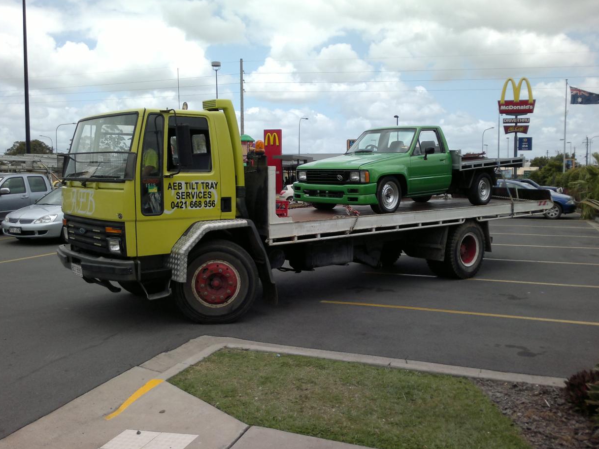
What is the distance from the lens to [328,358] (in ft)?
18.4

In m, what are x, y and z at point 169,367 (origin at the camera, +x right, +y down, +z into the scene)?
(-1.26, 1.39, 5.45)

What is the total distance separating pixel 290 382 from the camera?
4894mm

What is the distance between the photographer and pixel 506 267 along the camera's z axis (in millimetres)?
11890

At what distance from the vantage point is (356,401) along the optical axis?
4.48m

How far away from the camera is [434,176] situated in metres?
10.4

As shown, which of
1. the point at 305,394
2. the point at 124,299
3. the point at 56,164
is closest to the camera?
the point at 305,394

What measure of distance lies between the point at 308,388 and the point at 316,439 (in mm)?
889

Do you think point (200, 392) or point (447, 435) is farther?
point (200, 392)

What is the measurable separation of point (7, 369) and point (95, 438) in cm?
199

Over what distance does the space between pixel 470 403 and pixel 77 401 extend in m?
3.19

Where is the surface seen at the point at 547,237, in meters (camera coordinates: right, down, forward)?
(7.80, 0.41, 17.66)

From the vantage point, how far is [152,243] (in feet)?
21.6

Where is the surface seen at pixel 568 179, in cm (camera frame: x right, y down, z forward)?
(1681, -282, 3507)

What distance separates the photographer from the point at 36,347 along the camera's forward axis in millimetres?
6127

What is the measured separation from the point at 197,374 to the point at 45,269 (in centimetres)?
729

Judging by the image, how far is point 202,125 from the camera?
695 cm

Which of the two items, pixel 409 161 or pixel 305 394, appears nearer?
pixel 305 394

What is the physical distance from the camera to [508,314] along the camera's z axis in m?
7.82

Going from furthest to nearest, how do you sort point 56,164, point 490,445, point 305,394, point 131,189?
1. point 56,164
2. point 131,189
3. point 305,394
4. point 490,445

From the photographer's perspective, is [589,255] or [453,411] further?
[589,255]

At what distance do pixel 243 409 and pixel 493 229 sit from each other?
17.8 m

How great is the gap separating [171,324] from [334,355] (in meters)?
2.34
